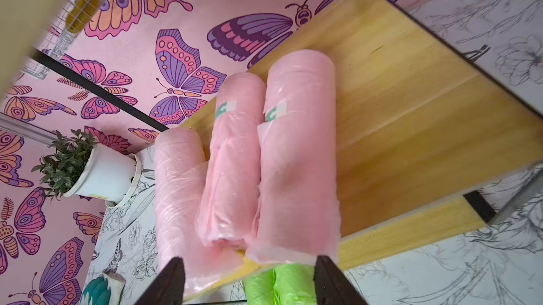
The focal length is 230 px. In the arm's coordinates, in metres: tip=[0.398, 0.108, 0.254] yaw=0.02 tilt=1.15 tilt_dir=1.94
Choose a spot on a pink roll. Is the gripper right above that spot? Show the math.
Pink roll: at (299, 219)
Going straight down, the gripper lands at: (376, 288)
Offset right in the picture ≈ 0.010 m (as if seen from straight overhead; perspective puts the point's pixel left of the landing spot)
Offset up in the picture ≈ 0.025 m
Picture right, in the arm's axes = (cos(yaw), sin(yaw)) = (cos(0.02), sin(0.02)) = (1.000, 0.020)
Picture up, in the arm's axes = (-sin(yaw), cos(yaw)) = (-0.020, 1.000)
Move = offset right × picture right + offset up × picture up = 0.010 × (1.000, 0.020) + 0.025 × (-0.020, 1.000) = (0.009, 0.025) m
Target = tip + move = (0.398, 0.108) + (0.009, 0.025) = (0.407, 0.133) m
Distance to move = √(0.009² + 0.025²) = 0.027 m
Lined up (within 0.02 m)? 0.027 ≥ 0.02, so no
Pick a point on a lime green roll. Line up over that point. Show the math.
Lime green roll: at (295, 275)
Going straight down, the gripper lands at: (376, 288)
Offset right in the picture ≈ -0.072 m
Offset up in the picture ≈ 0.010 m
Picture right, in the arm's axes = (cos(yaw), sin(yaw)) = (cos(0.02), sin(0.02)) = (1.000, 0.020)
Picture up, in the arm's axes = (-sin(yaw), cos(yaw)) = (-0.020, 1.000)
Move = offset right × picture right + offset up × picture up = -0.072 × (1.000, 0.020) + 0.010 × (-0.020, 1.000) = (-0.072, 0.009) m
Target = tip + move = (0.398, 0.108) + (-0.072, 0.009) = (0.326, 0.117) m
Distance to move = √((-0.072)² + 0.009²) = 0.073 m
Lined up before the move (within 0.02 m)? 0.073 ≥ 0.02, so no
